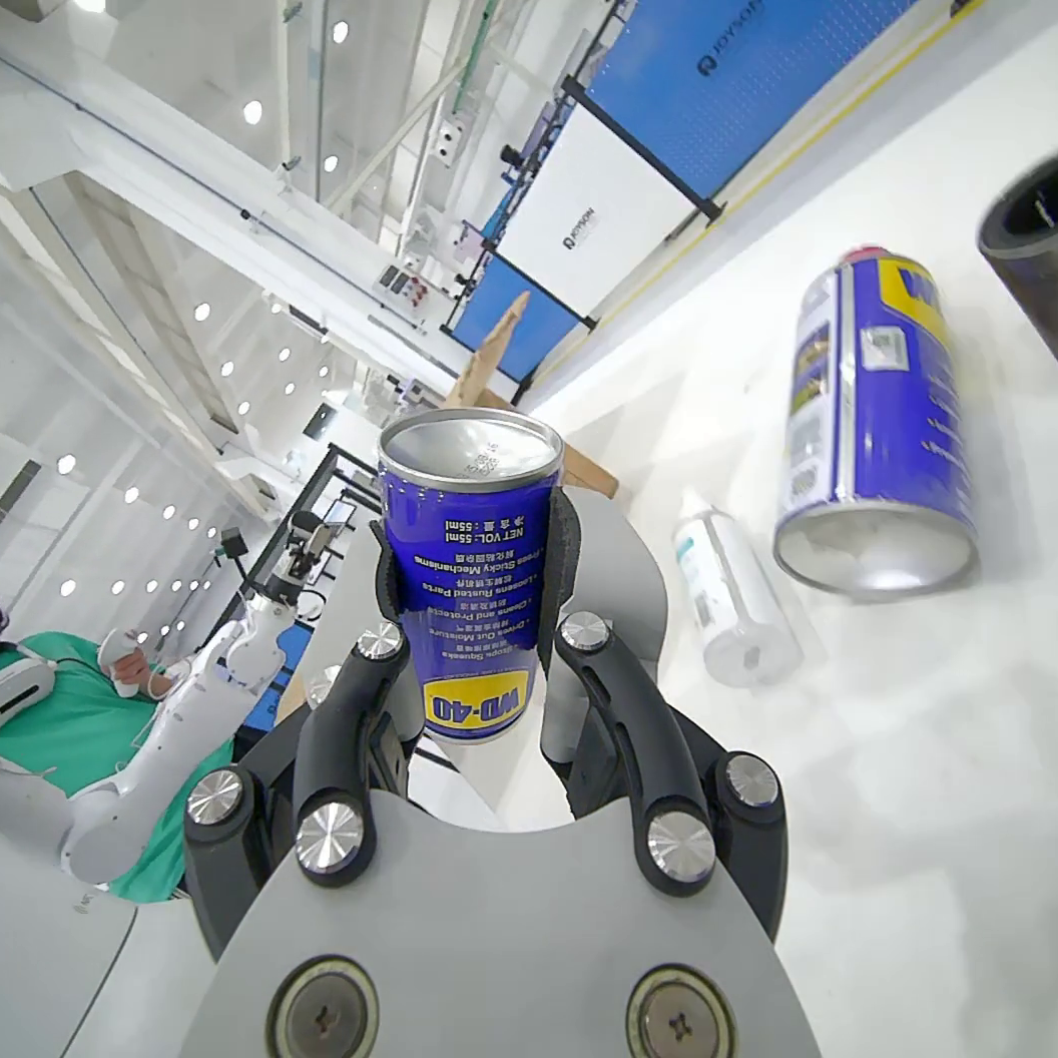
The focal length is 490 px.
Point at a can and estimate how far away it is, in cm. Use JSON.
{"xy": [873, 516], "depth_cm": 16.4}
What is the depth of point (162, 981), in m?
0.336
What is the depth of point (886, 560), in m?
0.177
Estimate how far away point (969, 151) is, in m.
0.260
